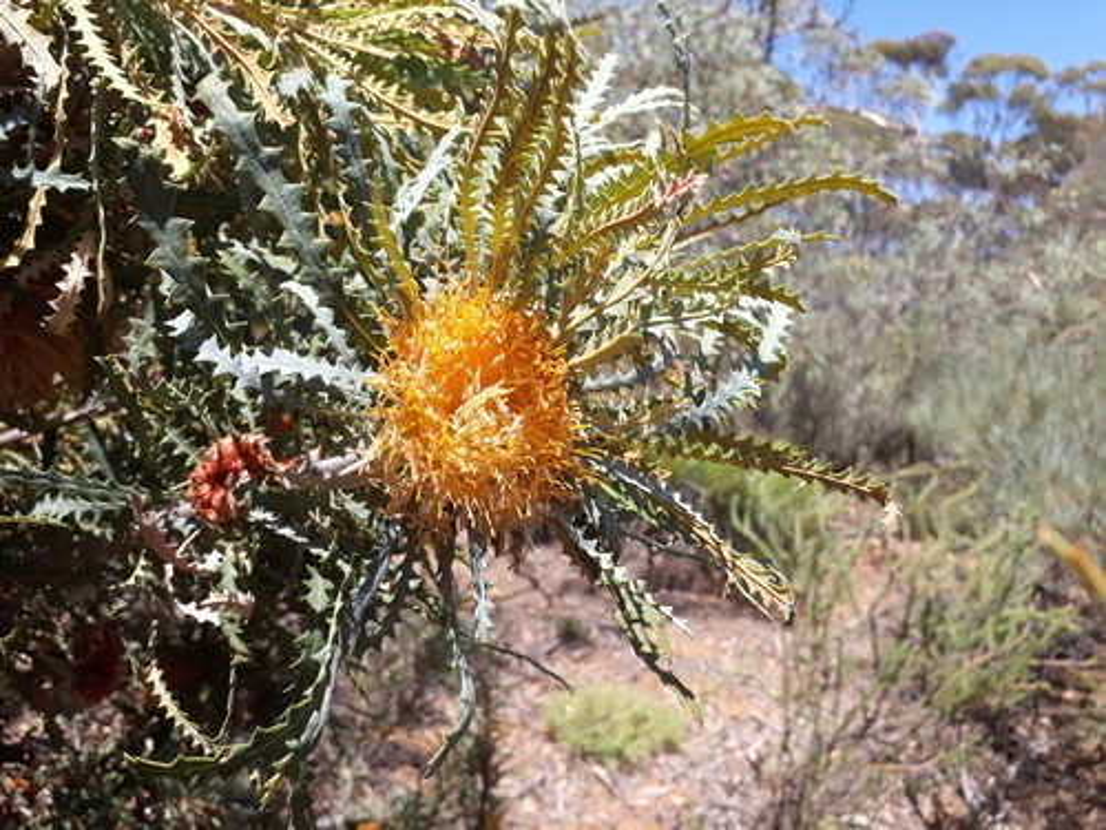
- For a 4 cm opening, is the orange banksia flower head at [474, 415] narrow enough? Format: JSON
- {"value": false}
